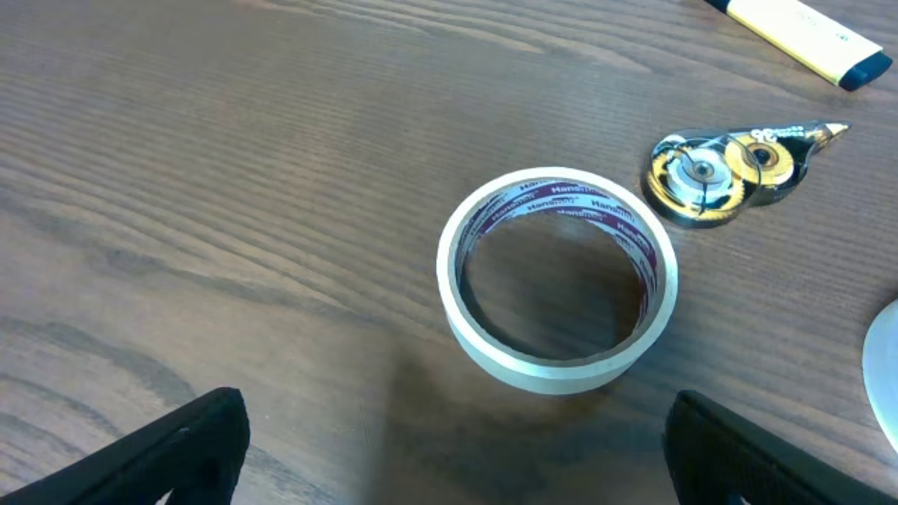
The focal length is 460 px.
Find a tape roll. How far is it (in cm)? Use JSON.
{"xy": [553, 190], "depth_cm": 19.7}
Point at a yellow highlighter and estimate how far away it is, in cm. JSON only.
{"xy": [834, 51], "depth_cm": 23.0}
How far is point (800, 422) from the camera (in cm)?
16.1
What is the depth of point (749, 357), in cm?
17.3
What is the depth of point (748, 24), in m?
0.256
